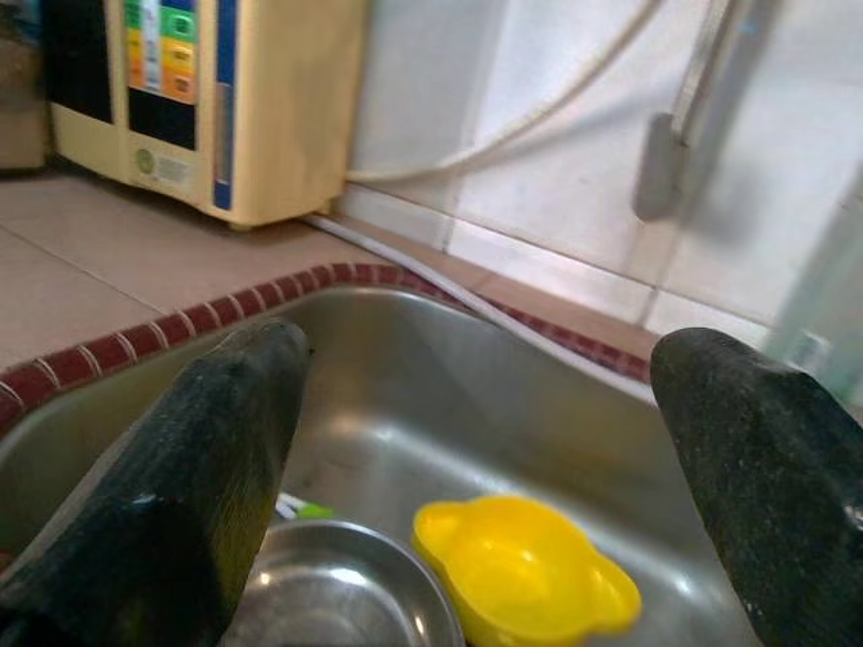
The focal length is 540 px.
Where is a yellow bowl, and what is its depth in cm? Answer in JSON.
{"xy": [521, 573], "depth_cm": 35.4}
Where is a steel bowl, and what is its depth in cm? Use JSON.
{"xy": [336, 592], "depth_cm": 33.2}
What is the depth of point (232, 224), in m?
0.420
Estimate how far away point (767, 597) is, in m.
0.067
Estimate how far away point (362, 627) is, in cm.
31.6
